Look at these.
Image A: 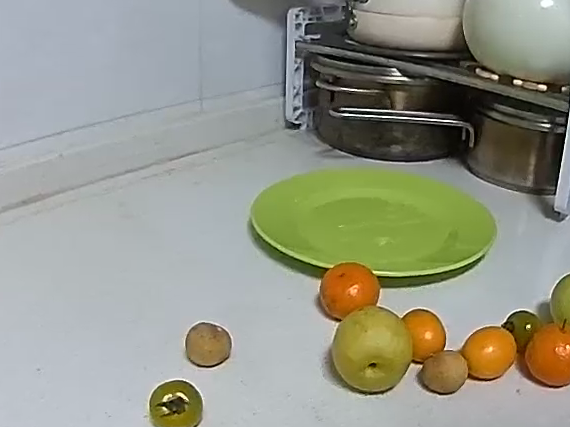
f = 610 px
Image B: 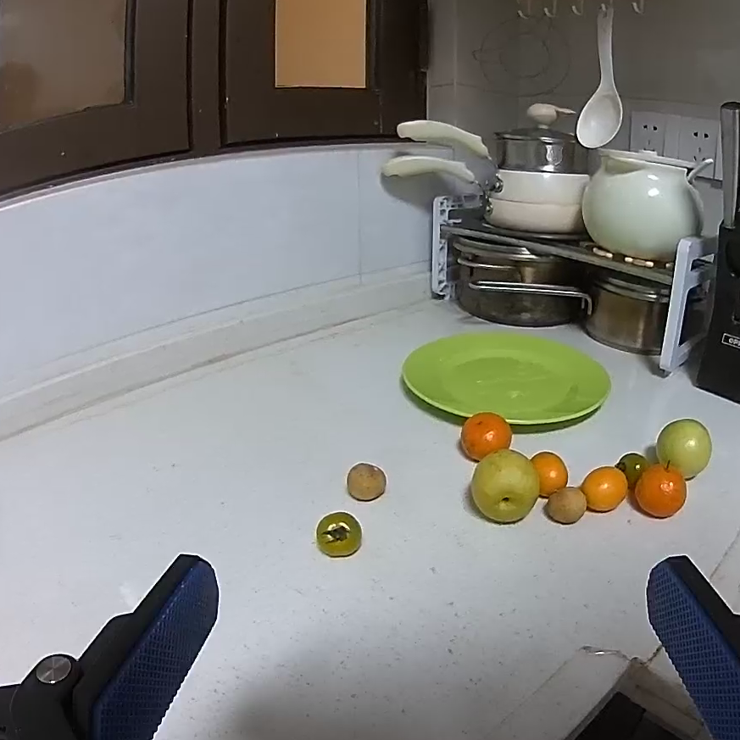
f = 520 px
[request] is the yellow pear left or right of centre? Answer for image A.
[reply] right
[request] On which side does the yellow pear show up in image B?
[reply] right
